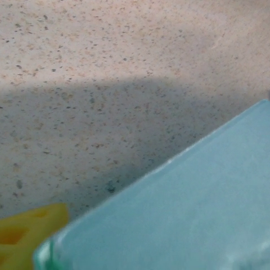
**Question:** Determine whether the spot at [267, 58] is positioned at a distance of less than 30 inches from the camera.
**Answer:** Yep.

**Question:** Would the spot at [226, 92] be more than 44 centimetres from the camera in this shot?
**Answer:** Nope.

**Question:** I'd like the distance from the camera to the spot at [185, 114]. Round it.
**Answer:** 24 centimetres.

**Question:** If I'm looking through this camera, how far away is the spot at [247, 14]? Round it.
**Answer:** 41 centimetres.

